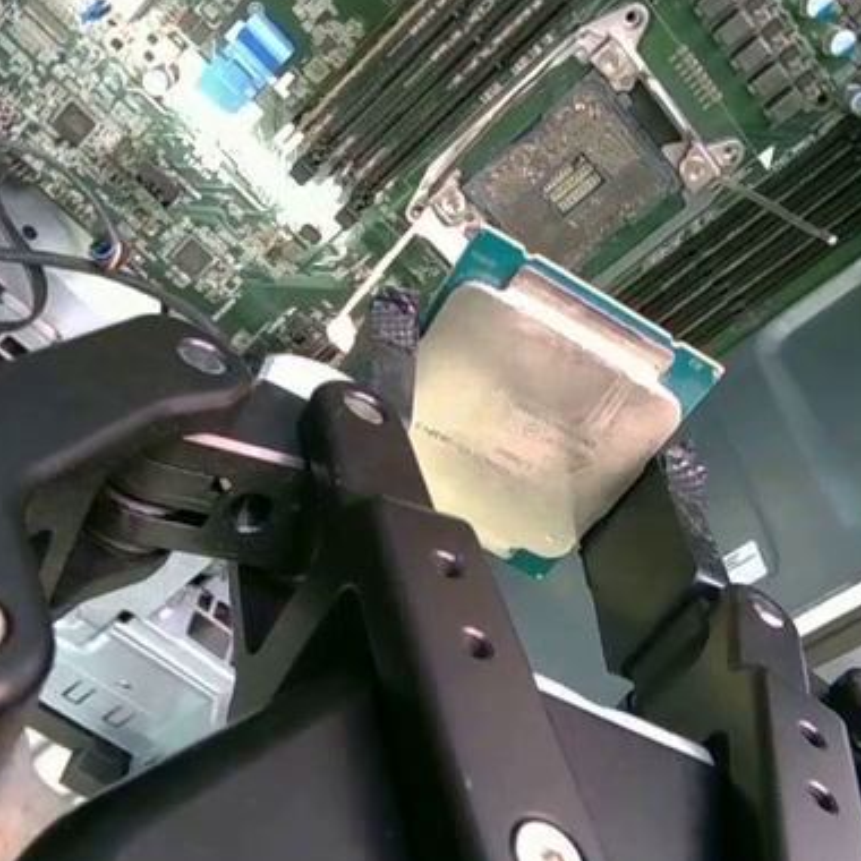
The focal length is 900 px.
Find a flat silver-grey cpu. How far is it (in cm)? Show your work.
Position in the image: (535, 415)
Opposite edges: (417, 342), (637, 478)
Span in the image = sqrt((637 - 417)^2 + (478 - 342)^2) = 259 px
Actual span ≈ 4.3 cm
Depth = focal length * actual span / span in the image = 900 * 4.3 / 259 = 14.9 cm
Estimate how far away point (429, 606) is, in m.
0.08
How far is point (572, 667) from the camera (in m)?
0.29
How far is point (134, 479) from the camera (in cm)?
10.1
